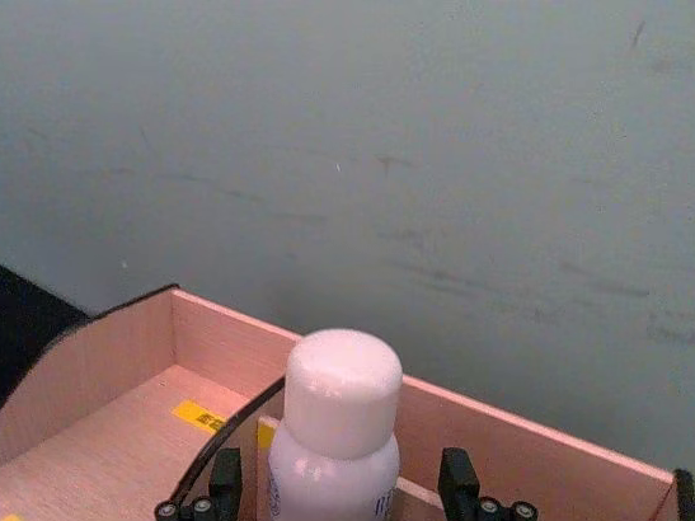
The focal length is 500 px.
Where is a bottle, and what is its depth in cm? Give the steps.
Position in the image: (334, 460)
Edge pixels: (270, 450), (398, 455)
Apparent size = sqrt((398 - 270)**2 + (455 - 450)**2) = 128 px
True size ~ 4.2 cm
Depth = focal length * true size / apparent size = 500 * 4.2 / 128 = 16.4 cm
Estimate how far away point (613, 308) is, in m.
0.244
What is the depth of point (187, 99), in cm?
36.5
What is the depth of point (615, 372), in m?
0.254
